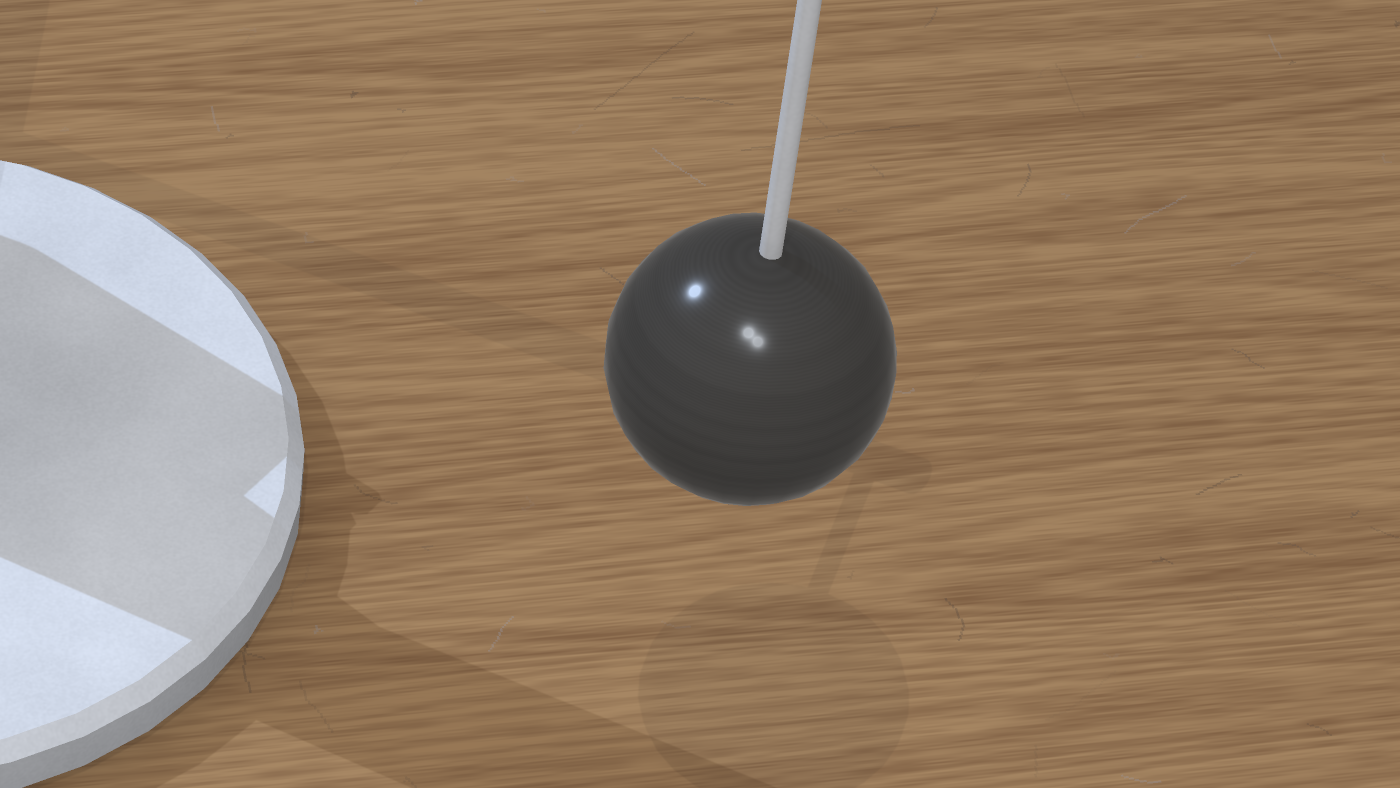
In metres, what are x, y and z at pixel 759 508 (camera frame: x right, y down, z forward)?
(0.011, 0.021, 0.878)

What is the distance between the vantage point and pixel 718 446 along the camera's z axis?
0.67 m

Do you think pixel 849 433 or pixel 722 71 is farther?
pixel 722 71

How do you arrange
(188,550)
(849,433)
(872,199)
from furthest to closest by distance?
1. (872,199)
2. (188,550)
3. (849,433)

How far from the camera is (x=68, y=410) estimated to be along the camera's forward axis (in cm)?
85.9

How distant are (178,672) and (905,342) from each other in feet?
0.56

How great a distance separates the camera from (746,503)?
0.68 metres

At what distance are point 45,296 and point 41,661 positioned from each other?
89 mm

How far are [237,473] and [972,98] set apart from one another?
19.3cm

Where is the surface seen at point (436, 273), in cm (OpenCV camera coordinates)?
(-5.1, -2.3, 91.3)

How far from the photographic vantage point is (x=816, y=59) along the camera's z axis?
96.6cm

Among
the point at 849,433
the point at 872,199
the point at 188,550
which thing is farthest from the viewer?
the point at 872,199

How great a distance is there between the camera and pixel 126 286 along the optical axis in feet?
2.90

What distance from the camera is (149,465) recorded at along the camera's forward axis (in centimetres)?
85.2

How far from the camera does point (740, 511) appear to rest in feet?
2.88

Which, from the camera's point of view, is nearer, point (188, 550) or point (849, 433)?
point (849, 433)

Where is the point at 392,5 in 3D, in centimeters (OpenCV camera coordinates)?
(-6.3, -8.0, 96.5)

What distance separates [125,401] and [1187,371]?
0.21 m

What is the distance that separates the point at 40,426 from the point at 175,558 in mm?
40

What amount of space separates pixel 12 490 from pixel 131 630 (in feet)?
0.13

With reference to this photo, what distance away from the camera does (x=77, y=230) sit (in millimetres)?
891

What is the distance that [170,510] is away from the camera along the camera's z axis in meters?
0.84
